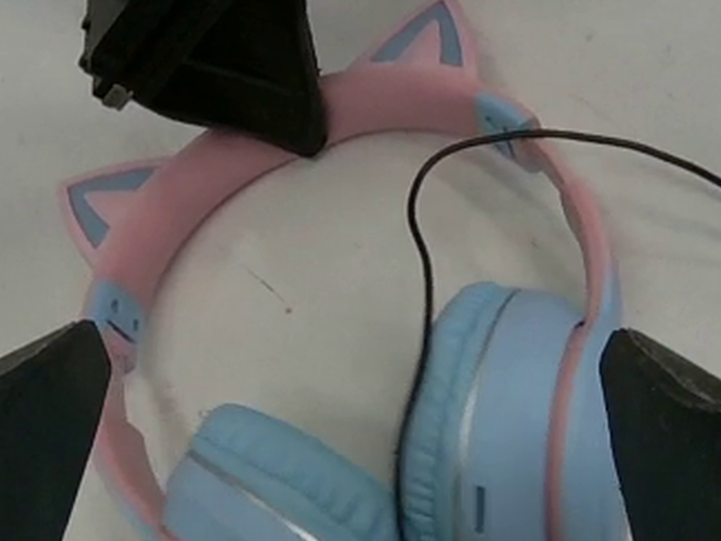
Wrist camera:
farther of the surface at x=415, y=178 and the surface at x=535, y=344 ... The surface at x=415, y=178.
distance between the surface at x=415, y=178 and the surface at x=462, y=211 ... 2 cm.
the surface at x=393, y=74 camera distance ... 32 cm.
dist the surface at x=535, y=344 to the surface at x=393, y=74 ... 13 cm.
